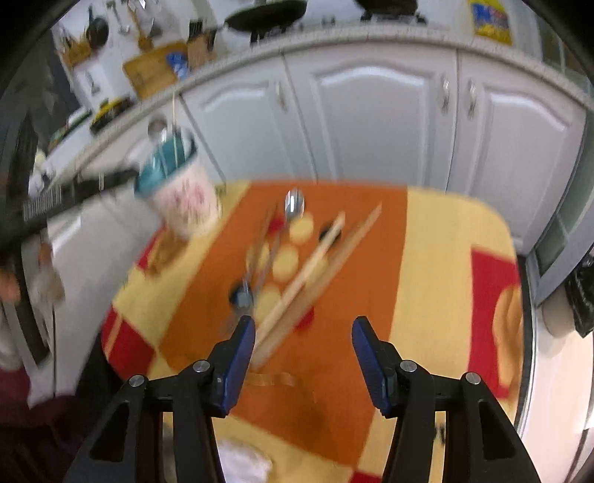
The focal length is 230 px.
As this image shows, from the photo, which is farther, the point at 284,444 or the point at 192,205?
the point at 192,205

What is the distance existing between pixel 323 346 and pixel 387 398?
14.0 cm

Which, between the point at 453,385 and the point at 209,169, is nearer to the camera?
the point at 453,385

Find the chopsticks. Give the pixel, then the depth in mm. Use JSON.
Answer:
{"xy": [302, 277], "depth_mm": 247}

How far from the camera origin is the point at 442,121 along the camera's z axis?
41.4 centimetres

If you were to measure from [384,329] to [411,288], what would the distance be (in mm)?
51

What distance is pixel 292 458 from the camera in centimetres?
14.4

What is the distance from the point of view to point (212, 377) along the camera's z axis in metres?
0.07

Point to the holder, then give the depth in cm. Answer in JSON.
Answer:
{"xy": [182, 200], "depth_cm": 28.0}

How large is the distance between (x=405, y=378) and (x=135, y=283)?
1.361 feet

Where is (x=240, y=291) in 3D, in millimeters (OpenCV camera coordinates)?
(-68, 32, 256)

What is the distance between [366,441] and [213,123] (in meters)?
0.94

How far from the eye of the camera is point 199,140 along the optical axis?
0.77 metres

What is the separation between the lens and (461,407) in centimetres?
5.0

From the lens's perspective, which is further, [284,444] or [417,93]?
[417,93]

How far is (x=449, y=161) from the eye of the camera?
0.50m

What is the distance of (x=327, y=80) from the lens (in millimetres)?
451

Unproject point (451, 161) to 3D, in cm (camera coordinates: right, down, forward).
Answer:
(43.3, -29.0, 49.8)

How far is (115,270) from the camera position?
0.57 meters
